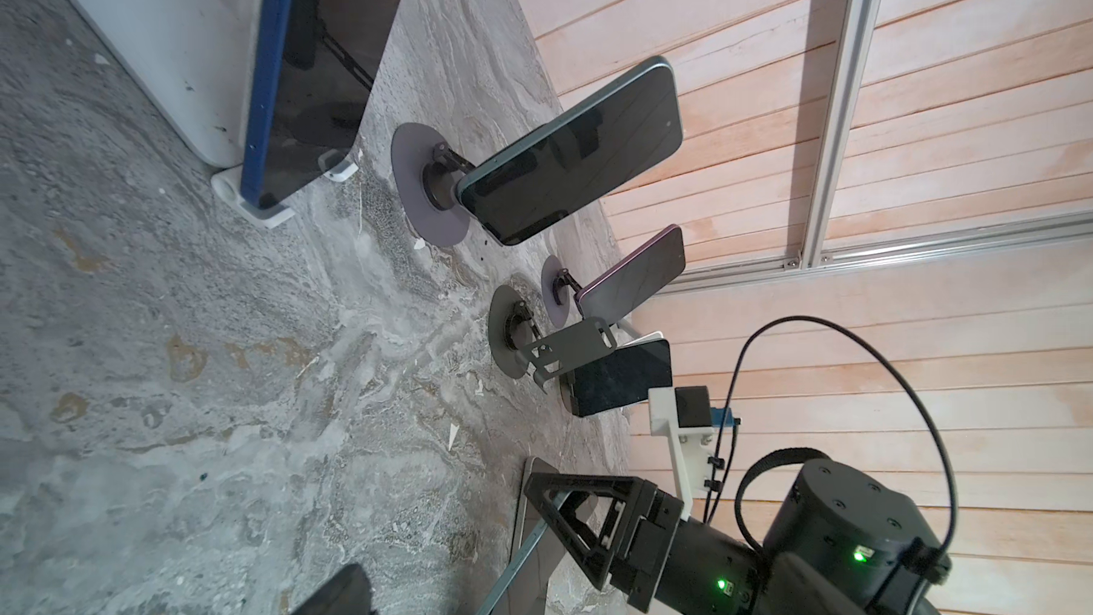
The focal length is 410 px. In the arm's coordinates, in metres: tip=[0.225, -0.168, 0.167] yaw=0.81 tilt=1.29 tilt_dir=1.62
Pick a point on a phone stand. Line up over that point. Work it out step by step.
Phone stand: pixel (430, 166)
Where the gripper would land: (169, 551)
Offset right in the image ≈ 0.093 m
Offset up in the image ≈ 0.229 m
Image right, in the arm's axes = (cos(yaw), sin(yaw)) = (cos(0.81), sin(0.81)) = (0.689, 0.724)
Image up, in the arm's axes = (-sin(yaw), cos(yaw)) = (-0.724, 0.689)
Move = offset right · image right + offset up · image up = 0.093 · (0.689, 0.724) + 0.229 · (-0.724, 0.689) = (-0.102, 0.225) m
Target = tip + move = (0.225, -0.168) + (-0.102, 0.225) = (0.123, 0.057) m
Distance to move = √((-0.102)² + 0.225²) = 0.247 m
Lined up to begin with (within 0.02 m)? 0.247 ≥ 0.02, so no
